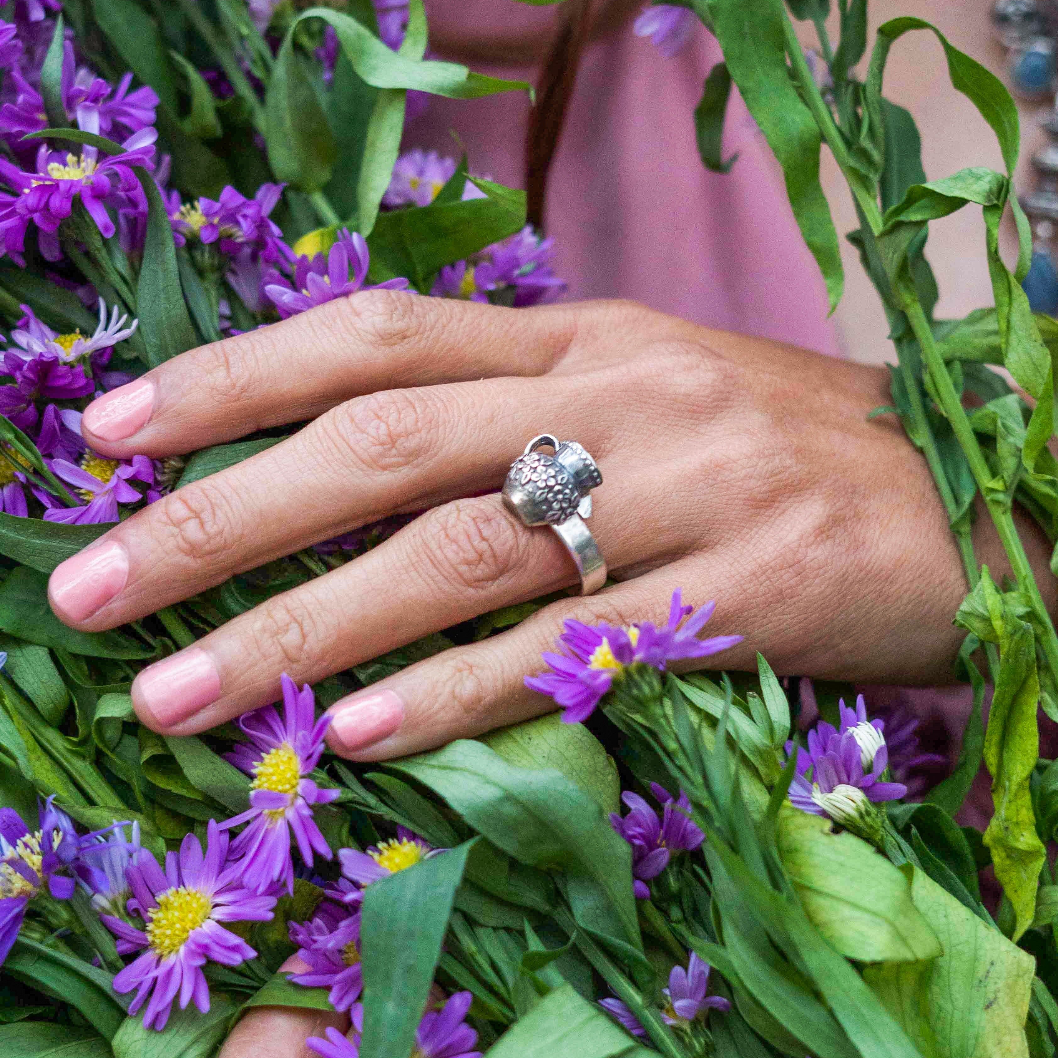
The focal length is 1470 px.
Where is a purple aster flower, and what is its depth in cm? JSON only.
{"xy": [618, 654], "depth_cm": 24.1}
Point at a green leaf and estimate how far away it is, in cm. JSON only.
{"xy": [539, 829], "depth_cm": 25.3}
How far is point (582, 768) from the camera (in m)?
0.272
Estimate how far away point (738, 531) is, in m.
0.314
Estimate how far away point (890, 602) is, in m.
0.325
